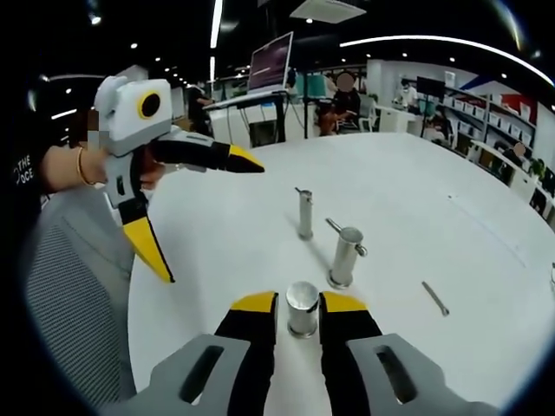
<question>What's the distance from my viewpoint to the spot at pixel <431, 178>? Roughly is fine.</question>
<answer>about 36 cm</answer>
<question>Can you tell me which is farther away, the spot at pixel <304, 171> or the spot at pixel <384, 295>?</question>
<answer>the spot at pixel <304, 171></answer>
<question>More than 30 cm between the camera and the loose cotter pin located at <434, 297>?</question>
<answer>no</answer>
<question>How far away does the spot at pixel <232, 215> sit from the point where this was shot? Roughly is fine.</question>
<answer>about 27 cm</answer>
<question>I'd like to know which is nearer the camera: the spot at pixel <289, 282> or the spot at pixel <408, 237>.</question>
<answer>the spot at pixel <289, 282></answer>
